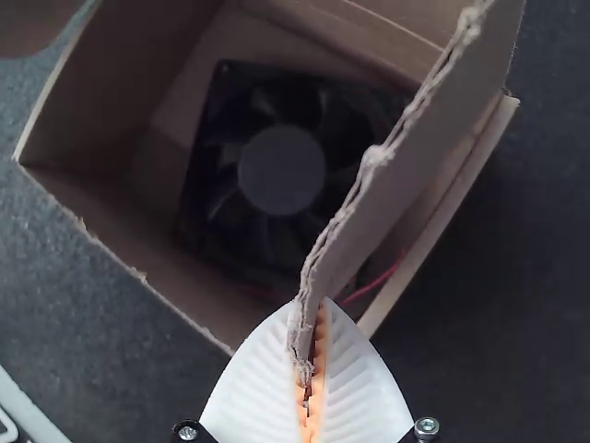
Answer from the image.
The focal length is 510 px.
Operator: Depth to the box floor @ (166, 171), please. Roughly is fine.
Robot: ~27 centimetres
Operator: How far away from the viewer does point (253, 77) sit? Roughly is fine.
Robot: ~23 centimetres
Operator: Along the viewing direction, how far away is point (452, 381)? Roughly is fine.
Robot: ~23 centimetres
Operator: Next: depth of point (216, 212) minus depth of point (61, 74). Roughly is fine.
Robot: ~5 centimetres
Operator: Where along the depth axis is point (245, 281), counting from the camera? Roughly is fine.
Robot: ~24 centimetres
